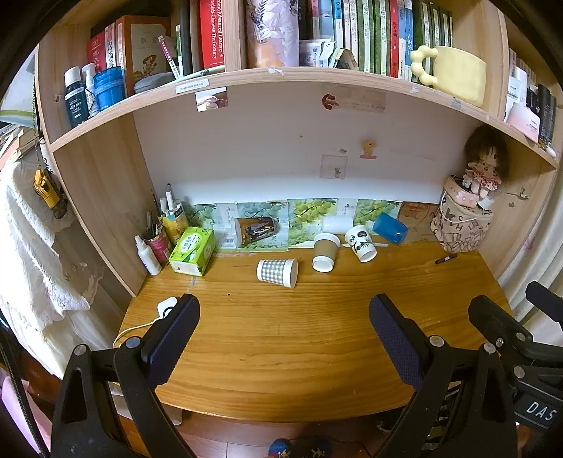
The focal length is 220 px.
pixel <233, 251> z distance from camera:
24.3 inches.
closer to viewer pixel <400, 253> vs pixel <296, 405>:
Pixel <296, 405>.
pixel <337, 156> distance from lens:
21.1 inches.
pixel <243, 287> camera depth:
20.6 inches.
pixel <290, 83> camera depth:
16.3 inches.
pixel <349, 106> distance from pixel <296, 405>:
25.8 inches.
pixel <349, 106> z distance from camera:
17.5 inches.
